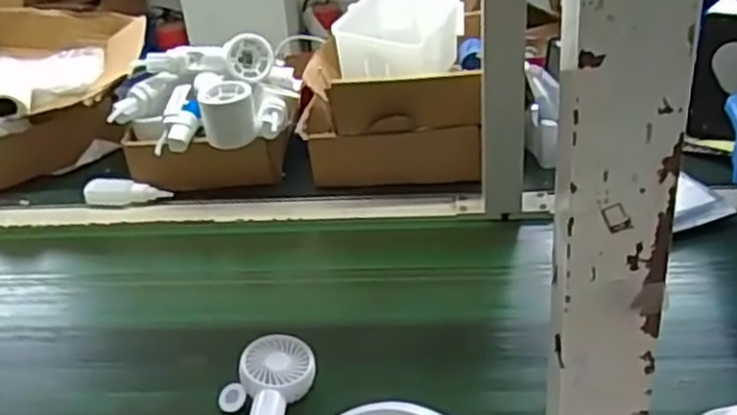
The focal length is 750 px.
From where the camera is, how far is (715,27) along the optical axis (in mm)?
838

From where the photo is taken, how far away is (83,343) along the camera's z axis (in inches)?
26.76

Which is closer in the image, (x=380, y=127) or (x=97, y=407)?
(x=97, y=407)

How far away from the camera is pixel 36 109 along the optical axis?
940mm

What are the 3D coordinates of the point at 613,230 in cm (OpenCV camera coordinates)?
(9.5, 0.9, 29.2)

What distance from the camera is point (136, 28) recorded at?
42.37 inches

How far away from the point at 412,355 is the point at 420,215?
0.731 ft

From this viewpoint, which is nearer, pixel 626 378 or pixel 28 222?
pixel 626 378

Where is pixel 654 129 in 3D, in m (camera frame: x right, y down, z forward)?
(0.103, -0.028, 0.271)

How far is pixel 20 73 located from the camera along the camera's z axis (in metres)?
1.013

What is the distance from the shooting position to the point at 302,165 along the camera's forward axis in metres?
0.895

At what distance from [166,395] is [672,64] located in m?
0.494

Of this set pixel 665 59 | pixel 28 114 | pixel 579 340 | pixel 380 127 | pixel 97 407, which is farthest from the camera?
pixel 28 114

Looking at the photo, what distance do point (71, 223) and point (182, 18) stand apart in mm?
2031

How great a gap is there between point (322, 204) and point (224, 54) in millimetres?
232

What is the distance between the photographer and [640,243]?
11.62 inches

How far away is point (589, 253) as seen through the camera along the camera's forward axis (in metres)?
0.299

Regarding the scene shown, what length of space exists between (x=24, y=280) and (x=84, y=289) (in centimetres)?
7.1

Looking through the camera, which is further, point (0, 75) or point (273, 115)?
point (0, 75)

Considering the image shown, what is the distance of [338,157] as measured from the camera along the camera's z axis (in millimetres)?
859

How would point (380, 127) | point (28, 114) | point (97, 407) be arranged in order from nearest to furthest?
point (97, 407), point (380, 127), point (28, 114)

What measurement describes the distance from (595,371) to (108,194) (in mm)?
691

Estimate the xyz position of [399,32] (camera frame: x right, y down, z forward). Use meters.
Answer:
(0.036, -0.205, 0.881)
